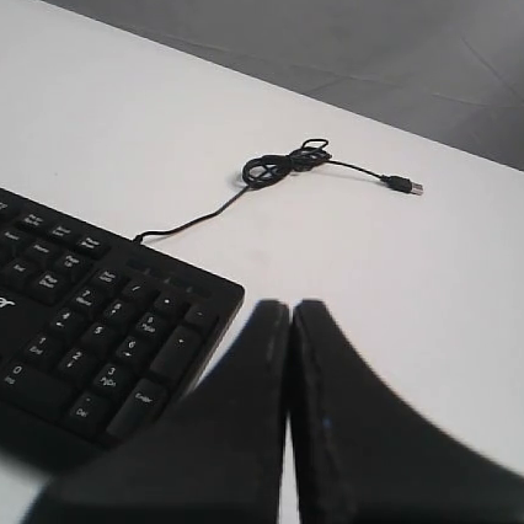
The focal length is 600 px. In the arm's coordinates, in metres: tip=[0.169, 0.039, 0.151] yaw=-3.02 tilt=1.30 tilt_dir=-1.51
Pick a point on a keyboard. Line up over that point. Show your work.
Keyboard: at (46, 333)
Where the gripper would land: below the image
Error right in the image ≈ -0.083 m
Error up in the image ≈ 0.131 m
Image right, in the arm's axes = (cos(yaw), sin(yaw)) = (cos(-3.02), sin(-3.02)) = (-0.993, -0.121)
Image up, in the arm's axes = (-sin(yaw), cos(yaw)) = (0.121, -0.993)
Move = error right * image right + error up * image up = -0.083 * (-0.993, -0.121) + 0.131 * (0.121, -0.993) = (0.098, -0.120) m
Goal = tip + move = (0.169, 0.039) + (0.098, -0.120) = (0.267, -0.081) m
Length of the move = sqrt(0.098^2 + (-0.120)^2) = 0.155 m
Lined up before the move (within 0.02 m)? 0.155 >= 0.02, so no
